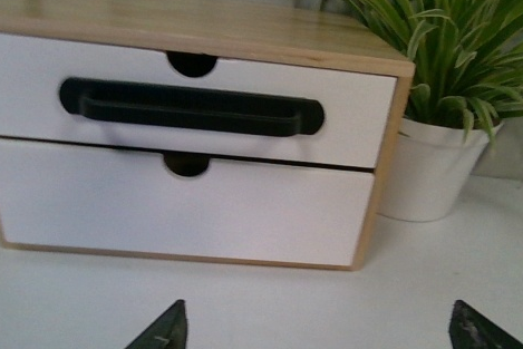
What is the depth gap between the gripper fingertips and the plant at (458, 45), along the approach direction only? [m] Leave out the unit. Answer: 0.379
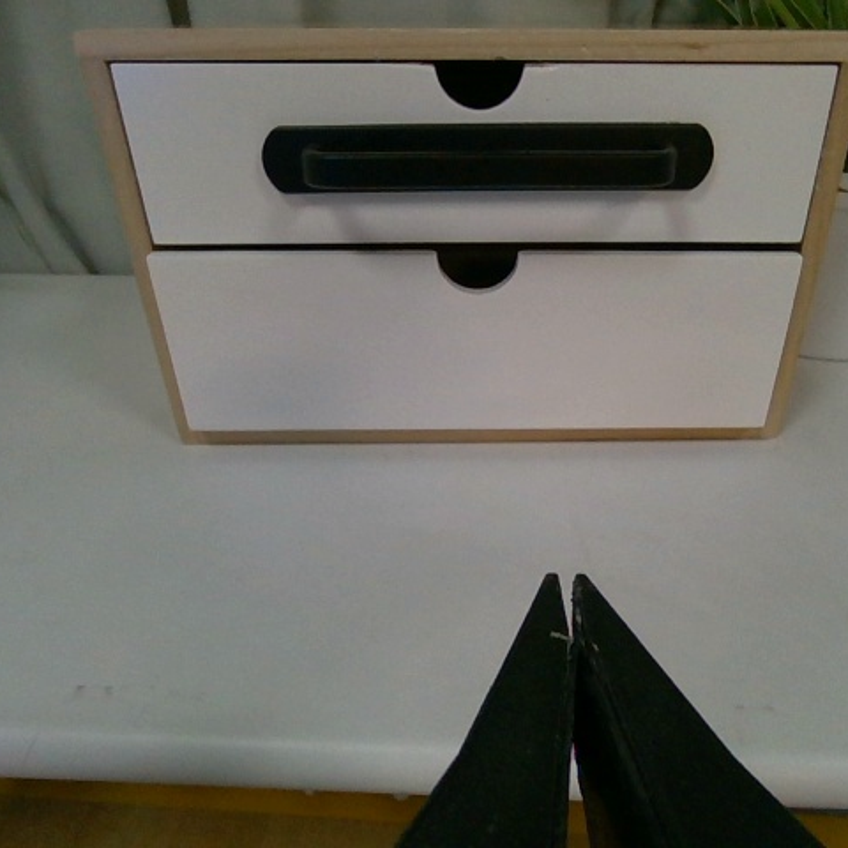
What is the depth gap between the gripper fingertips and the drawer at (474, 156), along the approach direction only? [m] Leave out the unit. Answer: 0.240
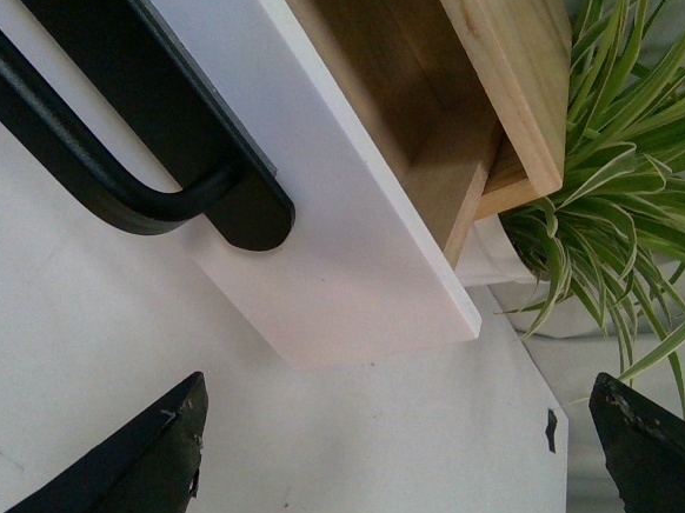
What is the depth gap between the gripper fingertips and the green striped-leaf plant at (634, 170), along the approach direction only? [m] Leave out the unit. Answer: 0.210
